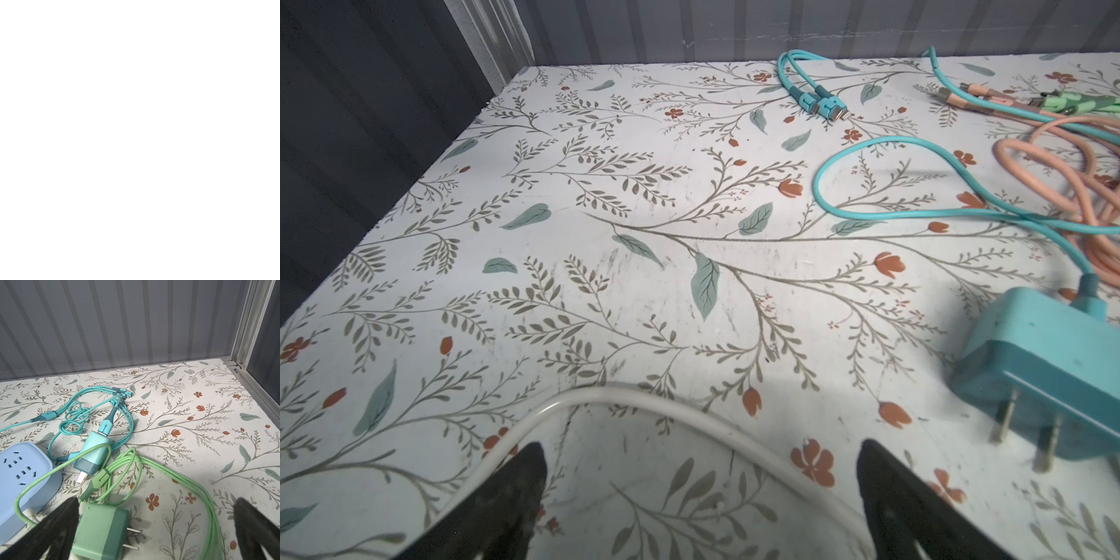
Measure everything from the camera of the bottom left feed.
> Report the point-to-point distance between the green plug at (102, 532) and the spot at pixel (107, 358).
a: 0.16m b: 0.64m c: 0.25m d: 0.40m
d: 0.40m
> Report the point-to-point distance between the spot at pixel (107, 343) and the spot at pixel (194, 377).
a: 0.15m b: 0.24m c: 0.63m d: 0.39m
b: 0.24m
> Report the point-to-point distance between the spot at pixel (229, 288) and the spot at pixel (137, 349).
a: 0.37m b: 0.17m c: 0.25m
c: 0.25m
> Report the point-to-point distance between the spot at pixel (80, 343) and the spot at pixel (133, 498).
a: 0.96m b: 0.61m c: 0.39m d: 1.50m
c: 0.39m
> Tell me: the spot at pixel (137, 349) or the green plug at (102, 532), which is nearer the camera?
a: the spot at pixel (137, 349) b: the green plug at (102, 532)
b: the green plug at (102, 532)
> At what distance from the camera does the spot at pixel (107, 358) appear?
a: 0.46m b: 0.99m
a: 0.46m
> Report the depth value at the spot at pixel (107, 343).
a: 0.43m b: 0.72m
a: 0.43m
